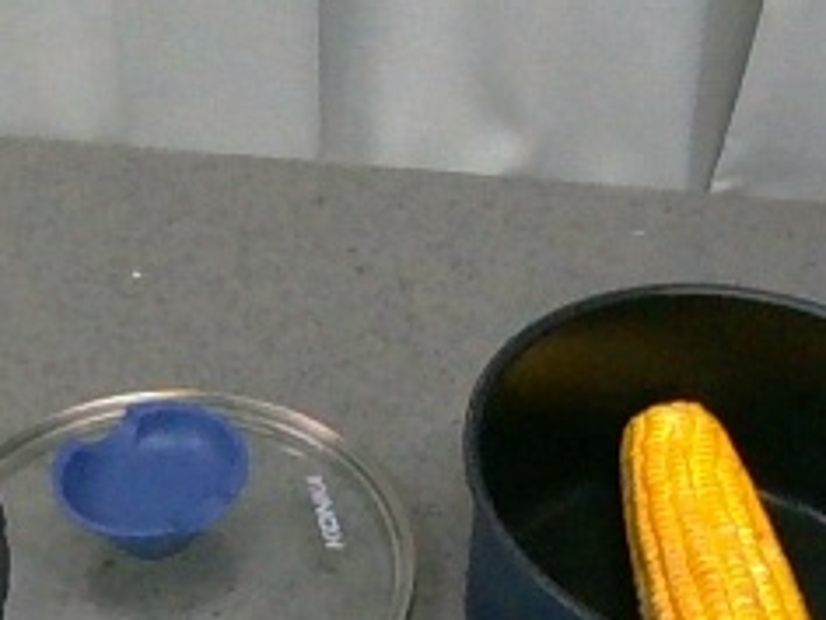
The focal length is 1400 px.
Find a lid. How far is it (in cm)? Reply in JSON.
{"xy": [211, 590], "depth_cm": 47.4}
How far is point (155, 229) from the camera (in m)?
0.660
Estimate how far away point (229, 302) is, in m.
0.615
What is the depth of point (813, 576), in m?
0.489
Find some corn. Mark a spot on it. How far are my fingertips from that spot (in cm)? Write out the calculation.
Where the fingertips would meet: at (587, 513), depth: about 10.2 cm
Corn: at (715, 586), depth: about 40.1 cm
Forward = object depth - fingertip depth = 40.1 - 10.2 = 29.9 cm
Right of the fingertips: about 6.7 cm
Down from the fingertips: about 7.5 cm
Distance = sqrt(forward^2 + right^2 + down^2) = sqrt(29.9^2 + 6.7^2 + 7.5^2) = 31.5 cm
